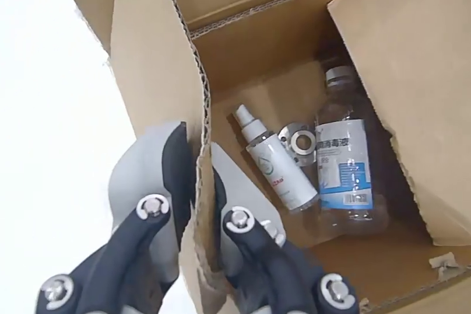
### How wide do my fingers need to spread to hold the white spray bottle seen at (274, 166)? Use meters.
I'd put it at 0.037 m.

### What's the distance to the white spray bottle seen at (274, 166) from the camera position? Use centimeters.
It's roughly 31.1 cm from the lens.

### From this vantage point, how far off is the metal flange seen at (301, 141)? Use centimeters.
Roughly 34.3 cm from the viewpoint.

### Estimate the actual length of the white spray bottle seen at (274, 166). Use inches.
Maybe 5.4 in.

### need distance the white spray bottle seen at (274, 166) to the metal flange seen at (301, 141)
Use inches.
I get 2.4 in.

